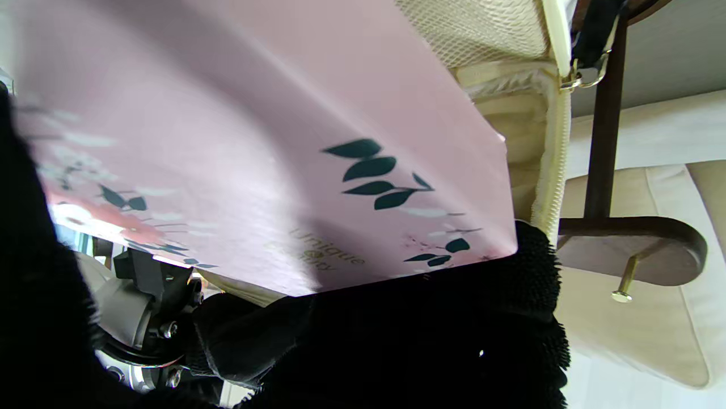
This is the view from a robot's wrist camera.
> Which one is more distant from the lens: the spot at (83, 203) or the spot at (652, 68)?
spot at (652, 68)
> Estimate depth: the spot at (662, 80). Give it in inches. Roughly is fine. Just the number.
11
> How long would a straight line from the spot at (662, 80) to the spot at (650, 208) be (inches)? Roughly is fine. Just the number.
5
> is the spot at (655, 373) more distant from the lens than the spot at (610, 266)
Return a boolean.
True
> How far is the spot at (589, 328) from me, looking through this camera (inches)? Roughly is fine. Just the number.
13
